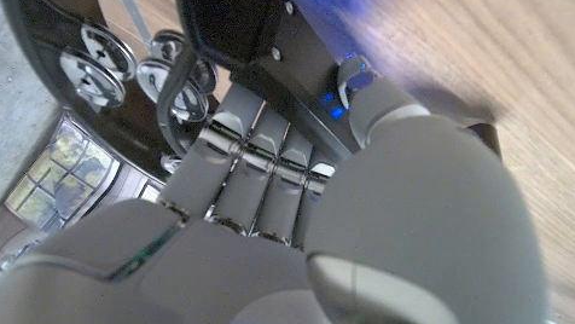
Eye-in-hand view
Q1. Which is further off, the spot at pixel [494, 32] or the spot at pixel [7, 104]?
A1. The spot at pixel [7, 104], by depth.

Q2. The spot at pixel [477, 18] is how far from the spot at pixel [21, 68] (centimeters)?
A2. approx 68.1 centimeters

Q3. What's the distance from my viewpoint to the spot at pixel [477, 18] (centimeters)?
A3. Approximately 10.8 centimeters.

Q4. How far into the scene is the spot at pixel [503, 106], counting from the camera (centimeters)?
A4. Roughly 14.1 centimeters from the viewpoint.

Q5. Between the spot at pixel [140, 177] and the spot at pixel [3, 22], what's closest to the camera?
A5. The spot at pixel [3, 22] is nearer the lens.

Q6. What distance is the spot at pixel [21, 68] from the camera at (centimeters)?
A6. That's 49.4 centimeters.

